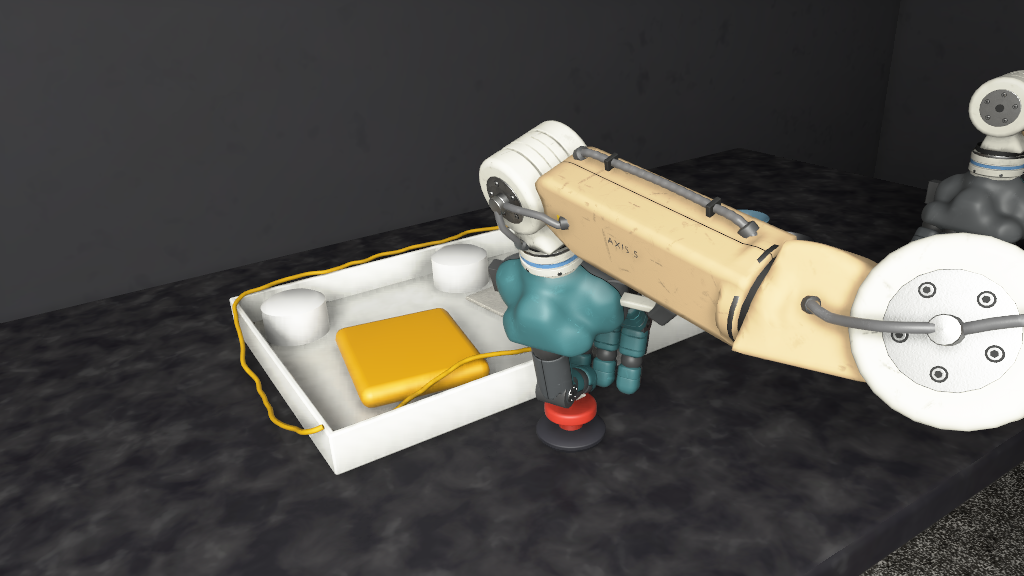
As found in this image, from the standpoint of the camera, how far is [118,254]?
4.319ft

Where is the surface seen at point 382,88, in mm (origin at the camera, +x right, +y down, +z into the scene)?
(-255, -393, 1477)

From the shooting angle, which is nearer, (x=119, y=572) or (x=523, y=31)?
(x=119, y=572)

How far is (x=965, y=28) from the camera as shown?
2.123m

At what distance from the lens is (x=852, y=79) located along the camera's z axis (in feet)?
7.396

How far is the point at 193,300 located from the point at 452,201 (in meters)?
0.621

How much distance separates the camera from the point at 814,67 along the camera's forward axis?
214.5 centimetres

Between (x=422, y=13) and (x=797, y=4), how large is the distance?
1119 mm

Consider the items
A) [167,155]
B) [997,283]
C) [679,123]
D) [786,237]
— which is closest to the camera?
[997,283]

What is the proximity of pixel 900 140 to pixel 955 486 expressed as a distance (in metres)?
1.940

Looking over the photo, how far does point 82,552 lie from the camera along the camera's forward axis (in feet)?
2.256

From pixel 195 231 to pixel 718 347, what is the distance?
95.4 cm

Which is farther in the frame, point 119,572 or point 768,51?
point 768,51

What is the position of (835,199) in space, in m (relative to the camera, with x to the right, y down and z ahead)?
(0.650, -0.178, 1.507)

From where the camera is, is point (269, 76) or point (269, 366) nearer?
point (269, 366)

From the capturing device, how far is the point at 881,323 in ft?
1.233

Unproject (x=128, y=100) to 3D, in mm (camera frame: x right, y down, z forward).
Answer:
(-638, -312, 1248)

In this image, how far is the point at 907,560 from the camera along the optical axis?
1.601 m

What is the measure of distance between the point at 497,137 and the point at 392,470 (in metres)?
1.025

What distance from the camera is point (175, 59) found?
126.6 cm

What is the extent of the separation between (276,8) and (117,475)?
87.4 centimetres

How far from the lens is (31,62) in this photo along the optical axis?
1.161 m

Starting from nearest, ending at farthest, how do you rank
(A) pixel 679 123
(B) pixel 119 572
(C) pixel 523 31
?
1. (B) pixel 119 572
2. (C) pixel 523 31
3. (A) pixel 679 123
